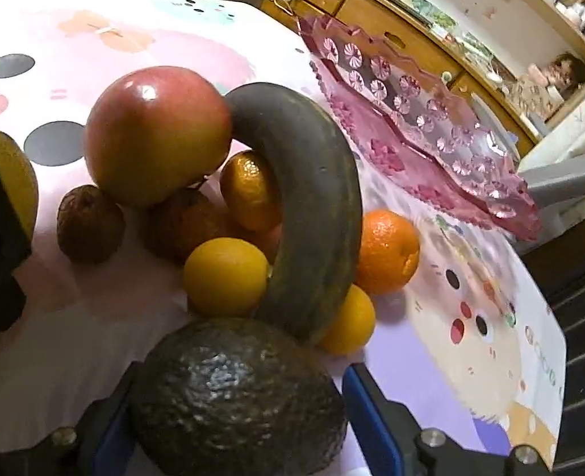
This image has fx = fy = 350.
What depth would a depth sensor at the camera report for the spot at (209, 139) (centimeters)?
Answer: roughly 13.3 centimeters
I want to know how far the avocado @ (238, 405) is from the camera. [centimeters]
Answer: roughly 8.0 centimeters
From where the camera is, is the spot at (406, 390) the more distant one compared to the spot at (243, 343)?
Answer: yes
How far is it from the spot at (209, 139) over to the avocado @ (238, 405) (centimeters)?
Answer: roughly 10.0 centimeters
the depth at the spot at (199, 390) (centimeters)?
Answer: roughly 8.0 centimeters
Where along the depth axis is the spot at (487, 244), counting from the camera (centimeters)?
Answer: roughly 33.6 centimeters
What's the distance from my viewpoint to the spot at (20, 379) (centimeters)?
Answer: roughly 9.1 centimeters
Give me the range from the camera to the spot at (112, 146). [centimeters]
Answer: roughly 11.8 centimeters
